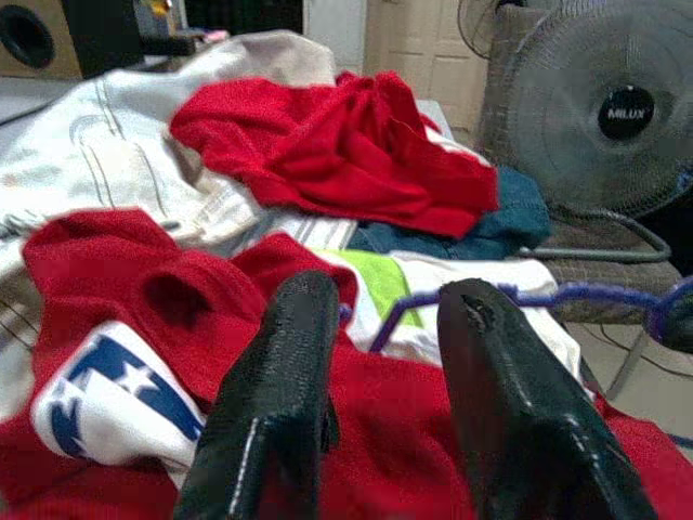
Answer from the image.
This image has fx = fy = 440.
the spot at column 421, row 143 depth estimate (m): 0.329
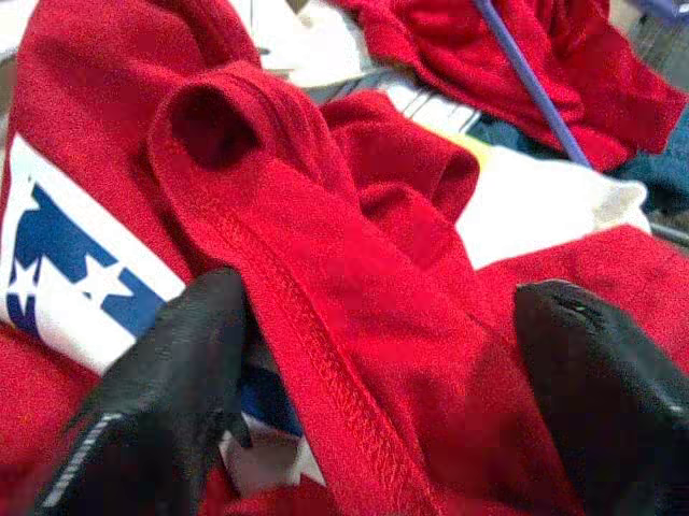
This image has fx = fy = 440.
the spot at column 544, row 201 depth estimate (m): 0.190
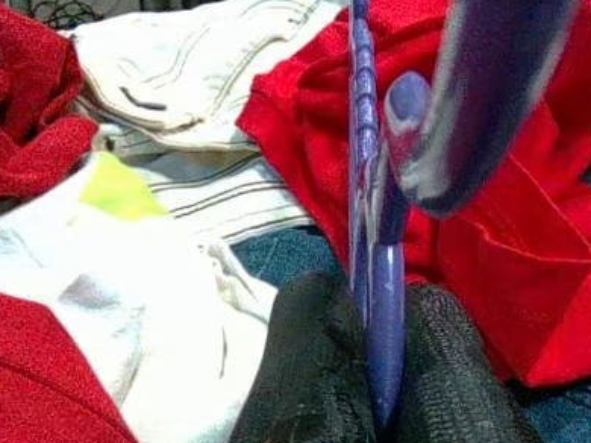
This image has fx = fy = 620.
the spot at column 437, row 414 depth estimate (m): 0.061
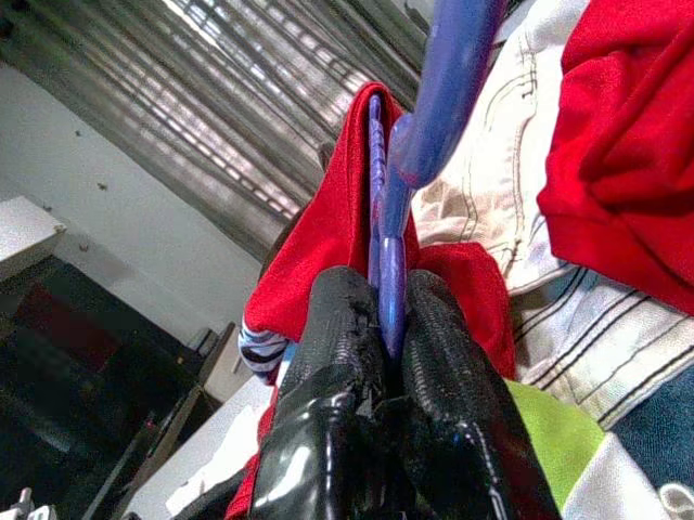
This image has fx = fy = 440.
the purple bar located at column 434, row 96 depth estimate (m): 0.053
